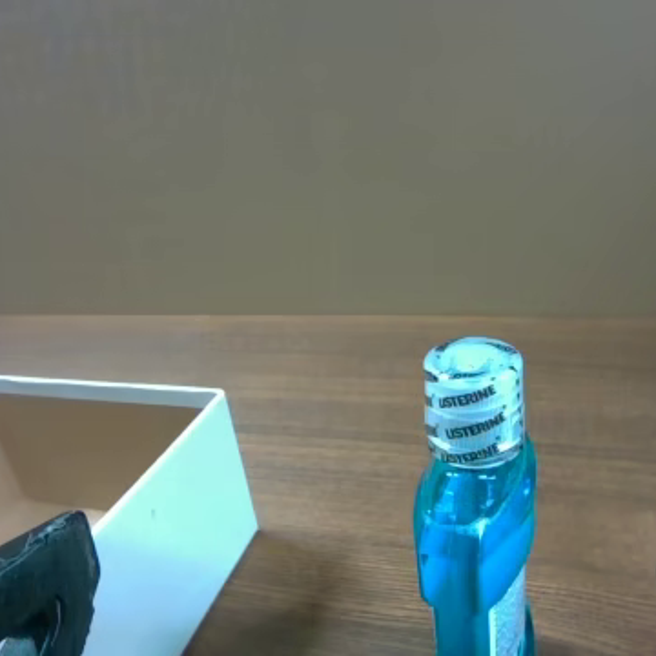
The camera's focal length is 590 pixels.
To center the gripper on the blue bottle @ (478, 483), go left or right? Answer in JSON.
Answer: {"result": "right"}
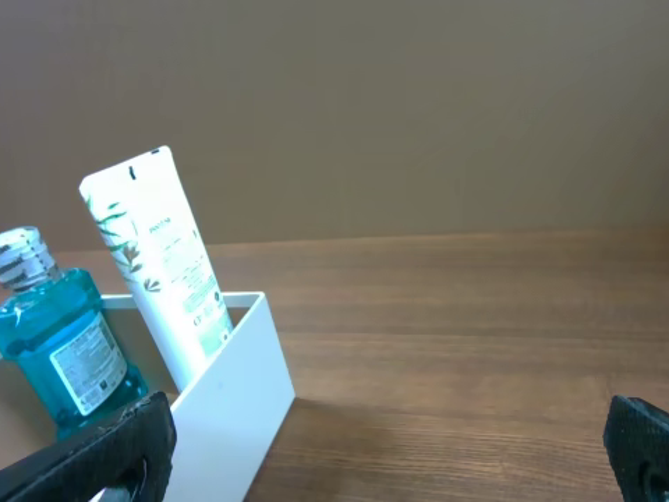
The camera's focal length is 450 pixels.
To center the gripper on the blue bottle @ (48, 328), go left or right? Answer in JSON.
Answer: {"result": "left"}
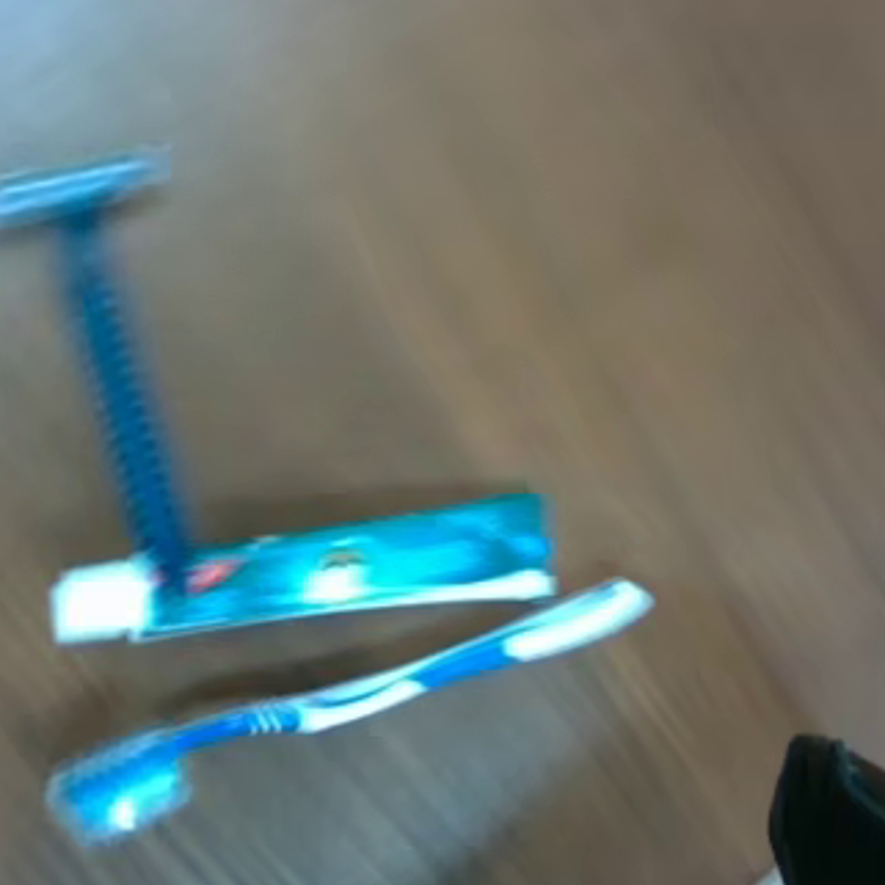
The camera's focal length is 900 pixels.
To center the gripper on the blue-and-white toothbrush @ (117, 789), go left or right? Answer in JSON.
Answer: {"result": "left"}
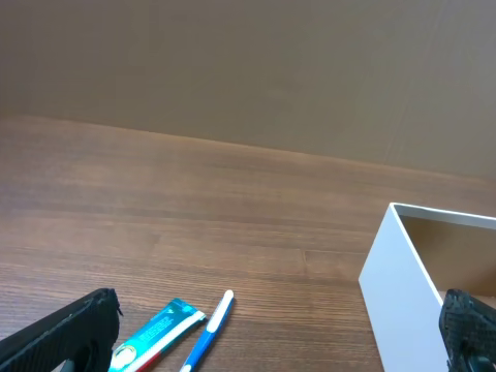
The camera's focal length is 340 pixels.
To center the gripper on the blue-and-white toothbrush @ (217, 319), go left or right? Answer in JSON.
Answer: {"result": "left"}
